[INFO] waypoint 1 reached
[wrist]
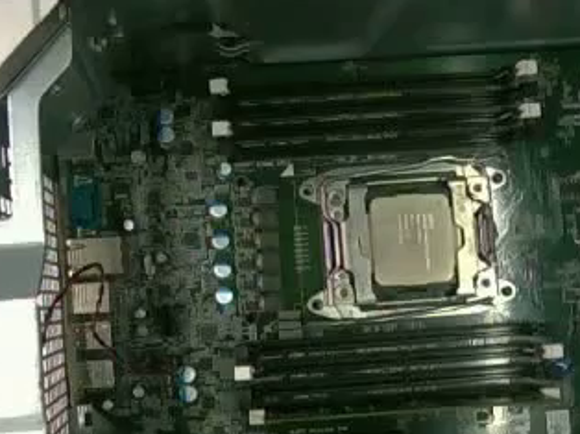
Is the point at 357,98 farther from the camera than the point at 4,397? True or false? true
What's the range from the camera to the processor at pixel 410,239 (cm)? Roughly 36.0 cm.
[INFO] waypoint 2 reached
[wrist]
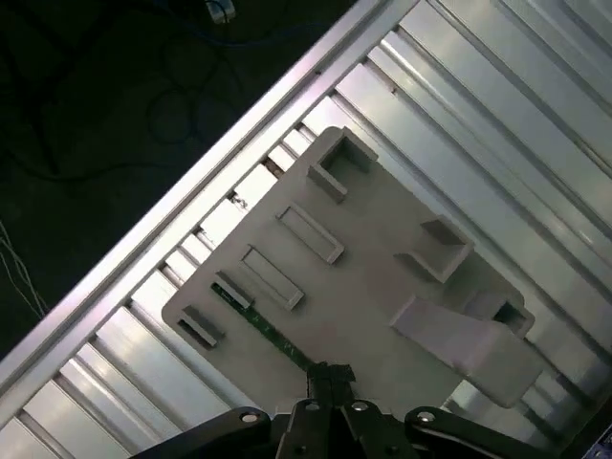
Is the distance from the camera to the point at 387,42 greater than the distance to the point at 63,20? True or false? false
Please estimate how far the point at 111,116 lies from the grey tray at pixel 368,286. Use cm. Close to 111.5 cm.
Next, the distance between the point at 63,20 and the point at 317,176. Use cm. Straight line: 127.6 cm.
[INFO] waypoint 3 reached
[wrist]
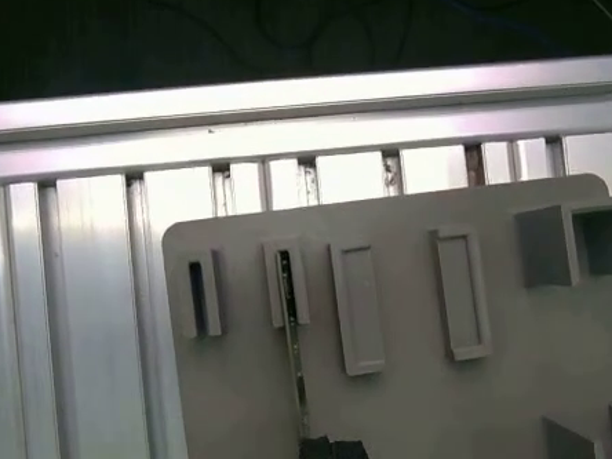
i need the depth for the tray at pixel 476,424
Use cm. About 24.4 cm from the camera.
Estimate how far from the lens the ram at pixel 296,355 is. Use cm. About 23.9 cm.
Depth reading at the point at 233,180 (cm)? About 25.4 cm from the camera.
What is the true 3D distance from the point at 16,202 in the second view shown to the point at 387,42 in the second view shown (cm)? I'd say 122.6 cm.
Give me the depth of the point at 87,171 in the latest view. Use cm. 25.0 cm.
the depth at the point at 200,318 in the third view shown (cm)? It's about 22.1 cm away.
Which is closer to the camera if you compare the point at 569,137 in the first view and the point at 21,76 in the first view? That would be the point at 21,76 in the first view.
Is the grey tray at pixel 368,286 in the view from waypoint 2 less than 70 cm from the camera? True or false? true
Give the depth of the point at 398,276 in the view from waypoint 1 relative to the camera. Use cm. Roughly 35.7 cm.
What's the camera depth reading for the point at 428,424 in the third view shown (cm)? Somewhere near 24.3 cm.
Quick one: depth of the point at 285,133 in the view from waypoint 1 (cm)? 36.3 cm or so.
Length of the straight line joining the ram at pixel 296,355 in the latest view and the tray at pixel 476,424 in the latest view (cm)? 8.7 cm or so.
